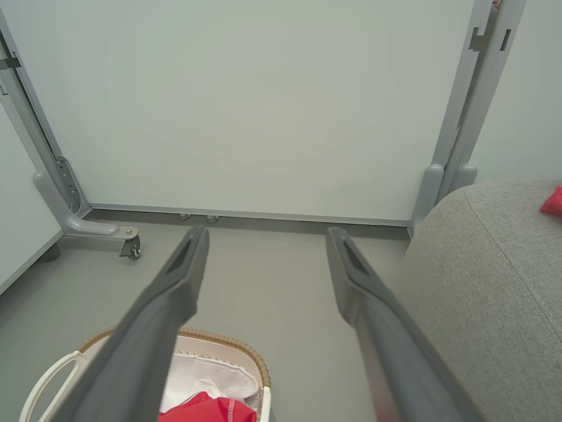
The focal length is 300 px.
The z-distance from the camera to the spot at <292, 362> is 55.3 cm.
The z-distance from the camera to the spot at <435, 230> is 42.8 cm.
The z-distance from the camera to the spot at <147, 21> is 56.8 cm.
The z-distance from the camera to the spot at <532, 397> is 23.4 cm.
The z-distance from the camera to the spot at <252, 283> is 70.5 cm.
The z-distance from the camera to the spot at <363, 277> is 8.6 cm.
